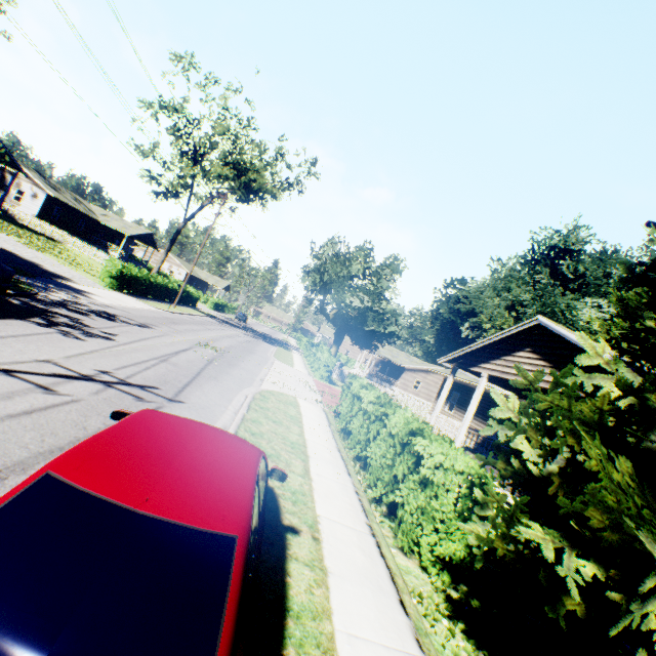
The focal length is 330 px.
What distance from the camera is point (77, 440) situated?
509 cm

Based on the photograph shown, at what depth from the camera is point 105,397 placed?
6.91 metres

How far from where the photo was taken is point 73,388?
665 cm

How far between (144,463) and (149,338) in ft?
43.3

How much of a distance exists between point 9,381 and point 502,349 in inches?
575

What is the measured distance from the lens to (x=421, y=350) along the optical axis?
79.5m

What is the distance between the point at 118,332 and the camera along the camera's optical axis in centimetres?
1273

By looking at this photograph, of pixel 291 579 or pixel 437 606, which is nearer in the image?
pixel 291 579

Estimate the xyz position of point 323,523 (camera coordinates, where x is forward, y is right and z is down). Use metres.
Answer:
(5.66, -0.08, 3.37)

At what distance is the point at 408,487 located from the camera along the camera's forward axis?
6621 millimetres

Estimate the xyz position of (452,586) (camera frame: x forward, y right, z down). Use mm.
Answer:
(5629, 2137, 4442)

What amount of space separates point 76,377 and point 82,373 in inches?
14.8

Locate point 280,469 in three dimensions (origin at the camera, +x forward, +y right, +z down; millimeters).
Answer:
(4180, -607, 1809)

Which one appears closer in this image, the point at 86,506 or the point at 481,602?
the point at 86,506

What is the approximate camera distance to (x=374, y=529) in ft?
20.4

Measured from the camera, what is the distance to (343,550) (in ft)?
16.9

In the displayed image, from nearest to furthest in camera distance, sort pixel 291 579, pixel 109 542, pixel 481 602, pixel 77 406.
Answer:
pixel 109 542 < pixel 291 579 < pixel 481 602 < pixel 77 406

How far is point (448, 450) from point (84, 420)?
6.52 m

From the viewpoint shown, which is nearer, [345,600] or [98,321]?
[345,600]

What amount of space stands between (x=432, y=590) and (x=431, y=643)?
4.05 feet

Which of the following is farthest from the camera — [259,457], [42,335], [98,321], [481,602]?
[98,321]

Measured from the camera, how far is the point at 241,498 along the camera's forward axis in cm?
251

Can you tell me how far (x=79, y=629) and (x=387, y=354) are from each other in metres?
50.0
